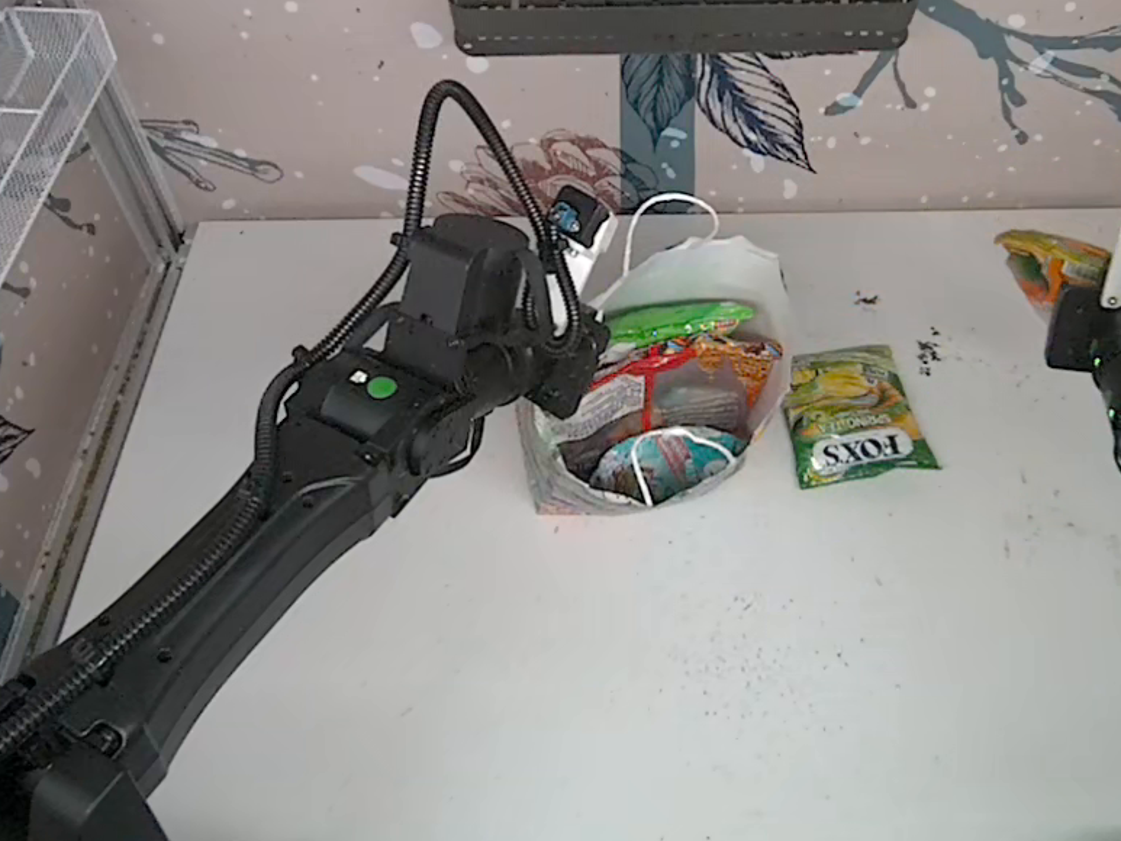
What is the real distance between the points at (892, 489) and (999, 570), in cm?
11.8
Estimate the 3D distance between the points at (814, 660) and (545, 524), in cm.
26.9
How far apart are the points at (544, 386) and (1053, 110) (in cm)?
74.5
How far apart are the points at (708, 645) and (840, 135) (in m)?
0.591
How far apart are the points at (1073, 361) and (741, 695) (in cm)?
38.9
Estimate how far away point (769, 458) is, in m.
1.023
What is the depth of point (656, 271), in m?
0.851
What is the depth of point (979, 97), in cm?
115.7
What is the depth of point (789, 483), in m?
1.002
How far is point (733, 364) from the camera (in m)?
0.893
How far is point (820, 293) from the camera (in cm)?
116.7
